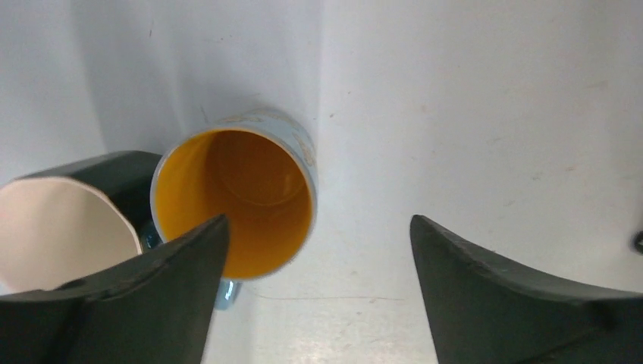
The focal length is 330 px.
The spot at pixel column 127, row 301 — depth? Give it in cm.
The depth is 7.1 cm.

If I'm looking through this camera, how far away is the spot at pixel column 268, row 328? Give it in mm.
Its depth is about 326 mm.

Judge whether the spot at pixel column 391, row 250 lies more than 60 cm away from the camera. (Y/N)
N.

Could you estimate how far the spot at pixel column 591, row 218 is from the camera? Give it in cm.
It's about 29.9 cm away.

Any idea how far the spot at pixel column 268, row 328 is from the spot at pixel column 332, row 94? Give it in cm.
Roughly 23.5 cm.

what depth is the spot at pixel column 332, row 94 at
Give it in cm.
Estimated at 26.2 cm.

